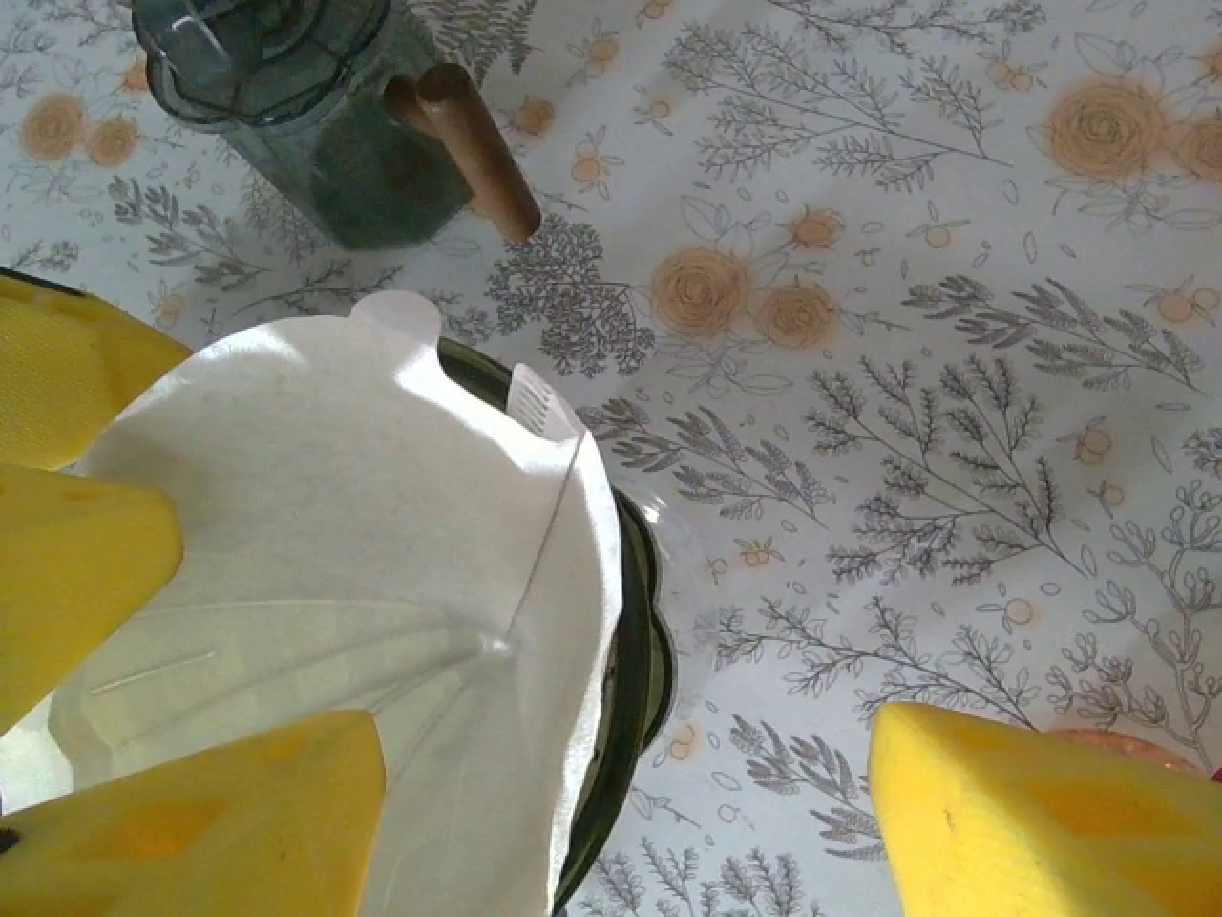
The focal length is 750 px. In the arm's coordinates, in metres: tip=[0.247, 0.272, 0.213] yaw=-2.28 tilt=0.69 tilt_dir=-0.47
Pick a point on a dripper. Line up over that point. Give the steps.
Dripper: pixel (640, 648)
Going straight down, the gripper lands at: (639, 731)
Gap right in the image ~ 0.001 m
Gap up in the image ~ 0.011 m
Image right, in the arm's axes = (cos(yaw), sin(yaw)) = (cos(-2.28), sin(-2.28)) = (-0.651, -0.759)
Image up, in the arm's axes = (-sin(yaw), cos(yaw)) = (0.759, -0.651)
Move = gap right * image right + gap up * image up = 0.001 * (-0.651, -0.759) + 0.011 * (0.759, -0.651) = (0.008, -0.008) m
Target = tip + move = (0.247, 0.272) + (0.008, -0.008) = (0.255, 0.264) m
Distance to move = sqrt(0.008**2 + (-0.008)**2) = 0.011 m
Lined up already (within 0.02 m)? 0.011 < 0.02, so yes
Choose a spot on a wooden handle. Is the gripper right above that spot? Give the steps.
Wooden handle: pixel (478, 153)
Going straight down, the gripper lands at: (639, 731)
Gap right in the image ~ -0.072 m
Gap up in the image ~ 0.179 m
Image right, in the arm's axes = (cos(yaw), sin(yaw)) = (cos(-2.28), sin(-2.28)) = (-0.651, -0.759)
Image up, in the arm's axes = (-sin(yaw), cos(yaw)) = (0.759, -0.651)
Move = gap right * image right + gap up * image up = -0.072 * (-0.651, -0.759) + 0.179 * (0.759, -0.651) = (0.183, -0.062) m
Target = tip + move = (0.247, 0.272) + (0.183, -0.062) = (0.430, 0.210) m
Distance to move = sqrt(0.183**2 + (-0.062)**2) = 0.193 m
Lined up (within 0.02 m)? 0.193 >= 0.02, so no
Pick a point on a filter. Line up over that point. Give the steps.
Filter: pixel (325, 554)
Going straight down, the gripper lands at: (639, 731)
Gap right in the image ~ -0.069 m
Gap up in the image ~ 0.030 m
Image right, in the arm's axes = (cos(yaw), sin(yaw)) = (cos(-2.28), sin(-2.28)) = (-0.651, -0.759)
Image up, in the arm's axes = (-sin(yaw), cos(yaw)) = (0.759, -0.651)
Move = gap right * image right + gap up * image up = -0.069 * (-0.651, -0.759) + 0.030 * (0.759, -0.651) = (0.068, 0.033) m
Target = tip + move = (0.247, 0.272) + (0.068, 0.033) = (0.315, 0.305) m
Distance to move = sqrt(0.068**2 + 0.033**2) = 0.076 m
Lined up already (within 0.02 m)? 0.076 >= 0.02, so no
